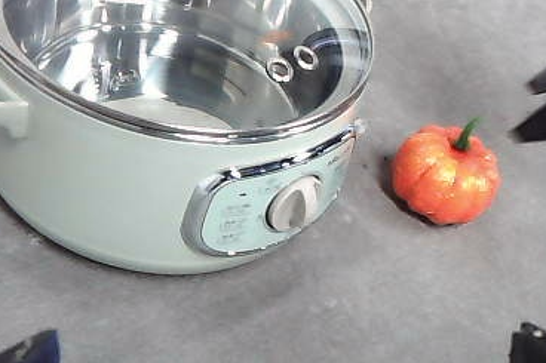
- When the gripper slides sideways to push the pumpkin, which side of the gripper leads, right or left, from the camera's view?
- Right
- In the camera's view, which direction should the gripper travel to reach the pumpkin, right or left?
- Right
- Where would you grab the pot near x=144, y=175, its left or right side, to pull it out toward the nearest side edge of the image?
- Left
